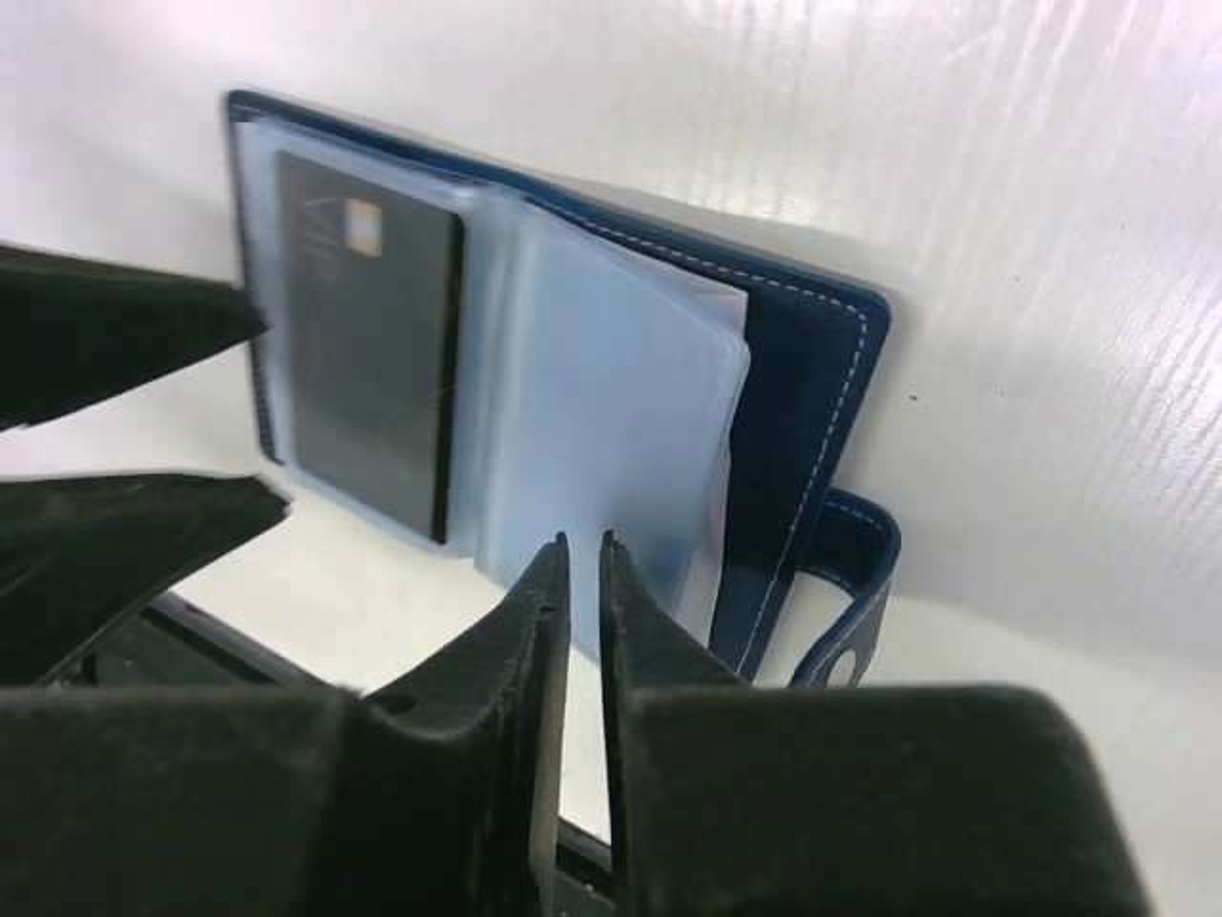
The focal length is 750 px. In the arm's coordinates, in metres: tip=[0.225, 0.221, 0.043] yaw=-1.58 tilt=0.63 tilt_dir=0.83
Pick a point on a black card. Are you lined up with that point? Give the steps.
Black card: at (371, 253)
Where the gripper would land if lowered straight down: (609, 538)
Error right in the picture ~ -0.058 m
Error up in the picture ~ 0.052 m
Picture right, in the arm's axes = (cos(yaw), sin(yaw)) = (cos(-1.58), sin(-1.58)) = (-0.009, -1.000)
Picture up, in the arm's axes = (-sin(yaw), cos(yaw)) = (1.000, -0.009)
Move = error right * picture right + error up * picture up = -0.058 * (-0.009, -1.000) + 0.052 * (1.000, -0.009) = (0.053, 0.058) m
Target = tip + move = (0.225, 0.221) + (0.053, 0.058) = (0.278, 0.279) m
Distance to move = sqrt(0.053**2 + 0.058**2) = 0.079 m
Lined up (within 0.02 m)? 0.079 >= 0.02, so no
